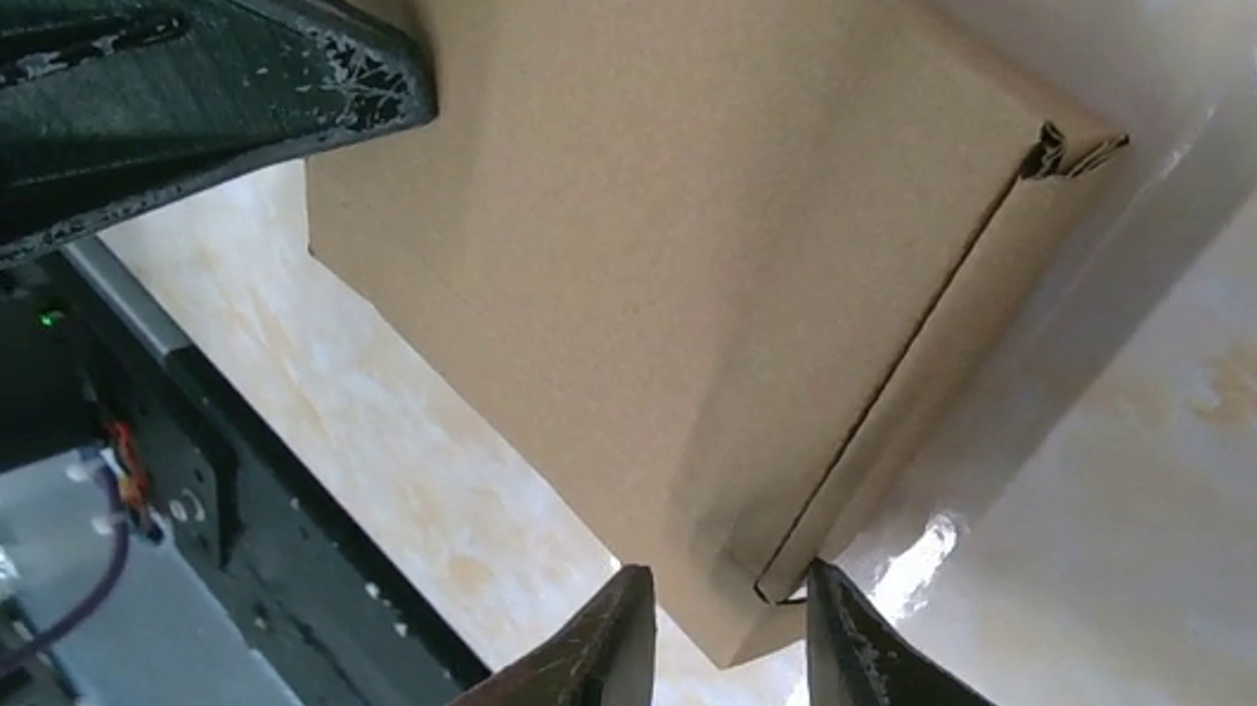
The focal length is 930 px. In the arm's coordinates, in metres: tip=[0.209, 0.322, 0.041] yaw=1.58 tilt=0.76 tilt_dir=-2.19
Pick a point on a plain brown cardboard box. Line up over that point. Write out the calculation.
Plain brown cardboard box: at (713, 223)
Where the gripper would land: (737, 575)
Offset right in the image ≈ -0.004 m
Offset up in the image ≈ 0.056 m
Image right, in the arm's axes = (cos(yaw), sin(yaw)) = (cos(1.58), sin(1.58)) = (-0.009, 1.000)
Image up, in the arm's axes = (-sin(yaw), cos(yaw)) = (-1.000, -0.009)
Move = offset right × image right + offset up × image up = -0.004 × (-0.009, 1.000) + 0.056 × (-1.000, -0.009) = (-0.056, -0.005) m
Target = tip + move = (0.209, 0.322) + (-0.056, -0.005) = (0.153, 0.317) m
Length of the move = √((-0.056)² + (-0.005)²) = 0.056 m
Lined up to begin with (within 0.02 m)? 0.056 ≥ 0.02, so no
